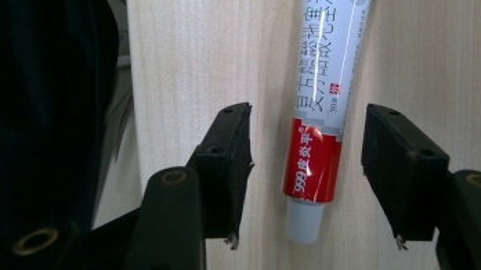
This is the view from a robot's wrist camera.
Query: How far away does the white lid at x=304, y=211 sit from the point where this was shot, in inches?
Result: 4.6
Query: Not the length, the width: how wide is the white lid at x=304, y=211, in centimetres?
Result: 1.3
